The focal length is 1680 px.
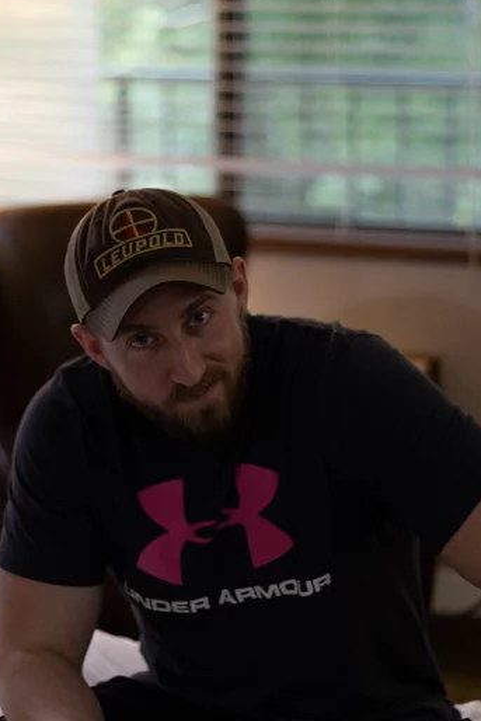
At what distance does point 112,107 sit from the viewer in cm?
382

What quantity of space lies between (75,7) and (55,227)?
90 cm

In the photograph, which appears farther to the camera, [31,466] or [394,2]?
[394,2]

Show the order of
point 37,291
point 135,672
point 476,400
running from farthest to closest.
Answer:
point 476,400
point 37,291
point 135,672

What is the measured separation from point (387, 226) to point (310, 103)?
319 millimetres

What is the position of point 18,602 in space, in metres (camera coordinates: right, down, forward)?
(-0.25, 0.27, 1.87)

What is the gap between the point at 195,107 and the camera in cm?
376

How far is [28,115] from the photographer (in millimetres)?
3889

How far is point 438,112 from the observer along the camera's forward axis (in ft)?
11.8

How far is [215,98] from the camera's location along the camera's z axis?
373 centimetres

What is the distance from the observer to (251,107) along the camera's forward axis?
371 centimetres

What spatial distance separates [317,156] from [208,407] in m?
1.98

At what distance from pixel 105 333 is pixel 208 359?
114 millimetres

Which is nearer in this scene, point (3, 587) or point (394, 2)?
point (3, 587)

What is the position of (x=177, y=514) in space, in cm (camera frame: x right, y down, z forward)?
(-7, 17, 182)

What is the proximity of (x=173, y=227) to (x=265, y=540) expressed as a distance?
0.35 metres

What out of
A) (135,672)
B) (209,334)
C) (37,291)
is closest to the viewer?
(209,334)

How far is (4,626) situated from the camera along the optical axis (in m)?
1.87

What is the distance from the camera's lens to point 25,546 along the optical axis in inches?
73.4

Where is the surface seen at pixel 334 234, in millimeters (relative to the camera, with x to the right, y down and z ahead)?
(206, -275, 3675)

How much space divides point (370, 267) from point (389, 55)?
0.46 metres

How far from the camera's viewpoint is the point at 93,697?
184 centimetres
